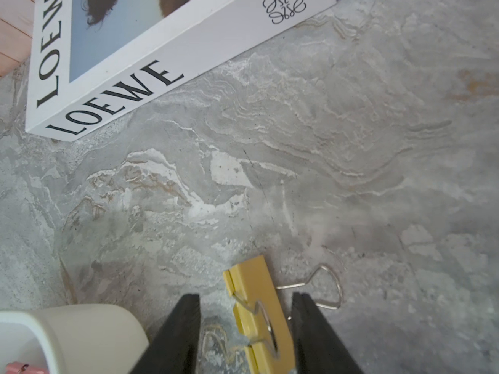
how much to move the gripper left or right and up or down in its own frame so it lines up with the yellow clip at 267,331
Right by 0.4 in, down by 1.5 in.
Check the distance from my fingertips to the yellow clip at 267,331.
1.6 in.
